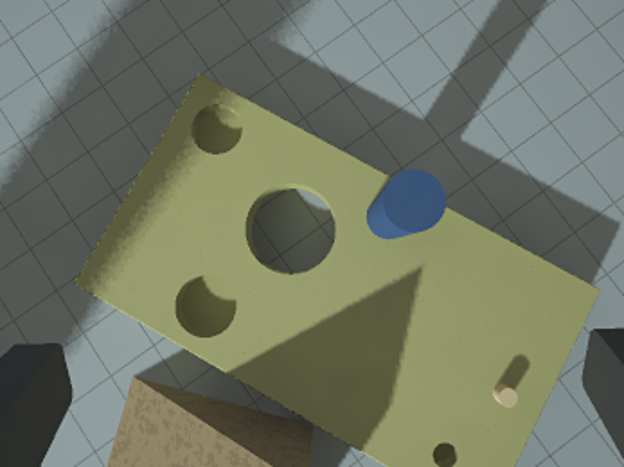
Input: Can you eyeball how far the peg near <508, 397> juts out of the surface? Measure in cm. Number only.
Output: 0.8
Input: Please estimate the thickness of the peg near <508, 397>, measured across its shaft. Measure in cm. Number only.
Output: 0.7
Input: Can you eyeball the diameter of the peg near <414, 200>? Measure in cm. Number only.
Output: 1.8
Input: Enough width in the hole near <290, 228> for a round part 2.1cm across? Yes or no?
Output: Yes
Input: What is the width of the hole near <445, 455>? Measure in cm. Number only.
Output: 0.9
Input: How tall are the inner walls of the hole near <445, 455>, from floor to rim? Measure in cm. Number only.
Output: 0.9
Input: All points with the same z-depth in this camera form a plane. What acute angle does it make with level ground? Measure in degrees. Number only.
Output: 3
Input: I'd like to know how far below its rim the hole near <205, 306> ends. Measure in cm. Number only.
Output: 1.0
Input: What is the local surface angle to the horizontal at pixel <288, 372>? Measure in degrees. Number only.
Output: 0
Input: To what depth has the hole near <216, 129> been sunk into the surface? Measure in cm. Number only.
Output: 0.9
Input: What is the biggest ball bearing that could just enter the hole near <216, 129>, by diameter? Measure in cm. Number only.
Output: 2.1
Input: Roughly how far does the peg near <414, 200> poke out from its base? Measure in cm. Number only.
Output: 6.9
